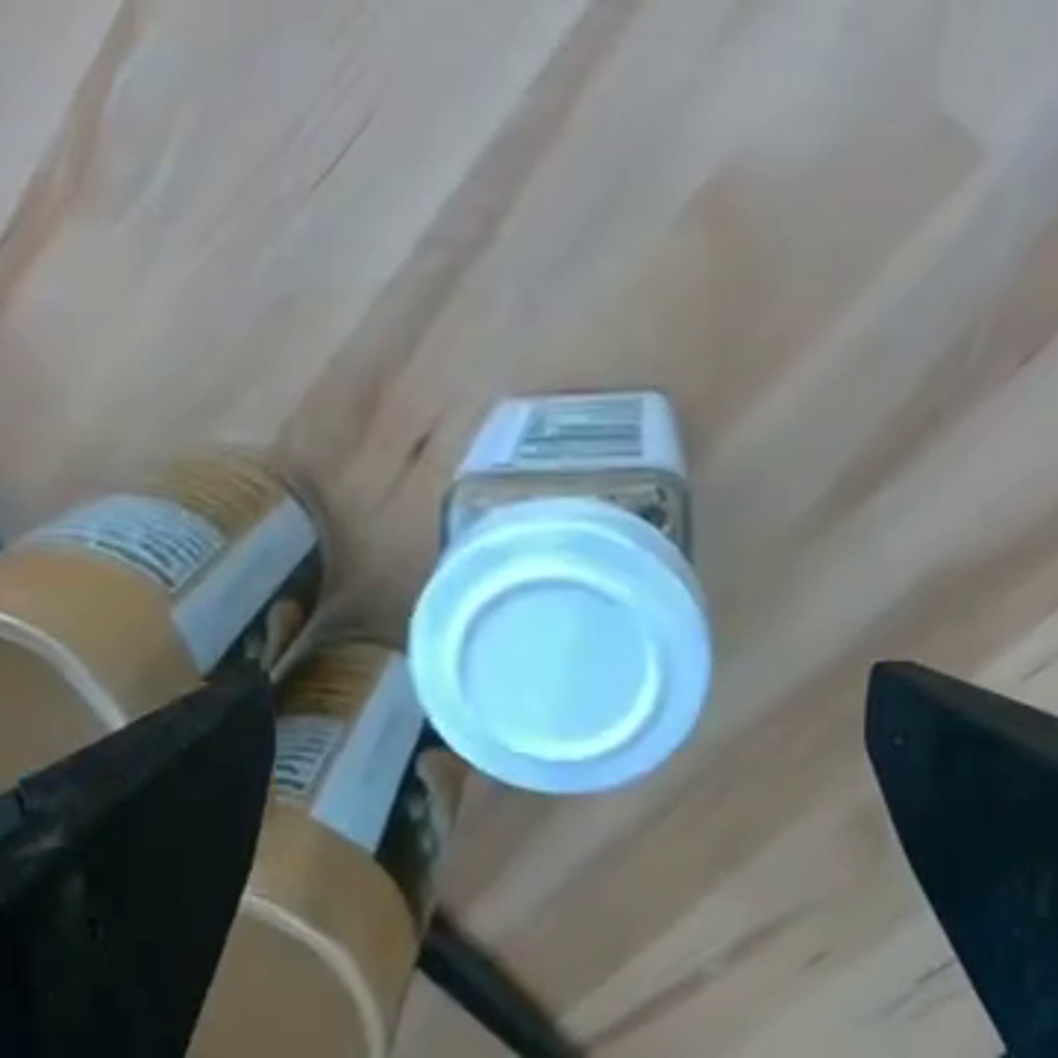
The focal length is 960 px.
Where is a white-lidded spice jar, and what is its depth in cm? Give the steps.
Position in the image: (559, 618)
Opposite edges: (418, 601), (697, 586)
Apparent size = √((697 − 418)² + (601 − 586)²) = 279 px
Physical size ≈ 4.0 cm
Depth = focal length × physical size / apparent size = 960 × 4.0 / 279 = 13.8 cm
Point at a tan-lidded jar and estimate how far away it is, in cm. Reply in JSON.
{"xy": [154, 592], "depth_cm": 17.4}
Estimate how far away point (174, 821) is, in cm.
8.0
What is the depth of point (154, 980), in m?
0.08
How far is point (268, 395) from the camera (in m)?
0.25
